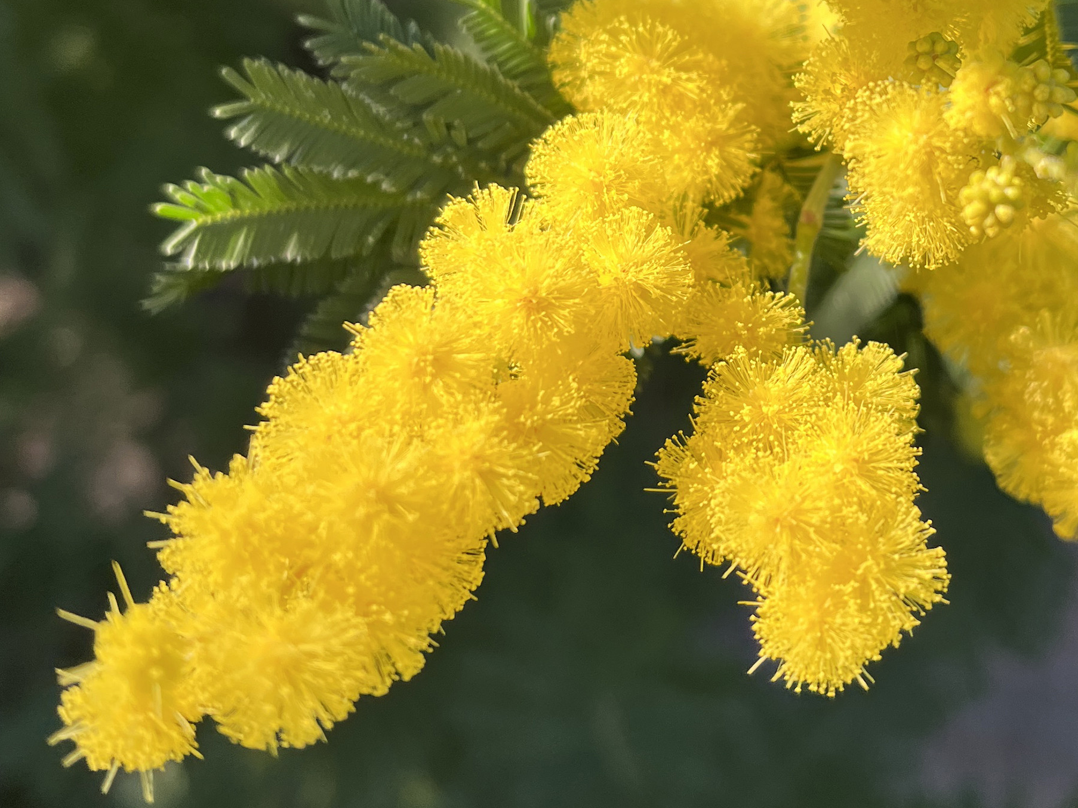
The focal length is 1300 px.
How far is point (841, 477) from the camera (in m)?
0.076
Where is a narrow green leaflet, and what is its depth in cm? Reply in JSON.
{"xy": [286, 219], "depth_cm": 9.2}
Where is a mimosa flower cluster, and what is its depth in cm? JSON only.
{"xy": [705, 284], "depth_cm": 8.4}
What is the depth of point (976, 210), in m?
0.077
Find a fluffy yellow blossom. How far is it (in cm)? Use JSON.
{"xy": [471, 384], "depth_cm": 7.7}
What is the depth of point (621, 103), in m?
0.085
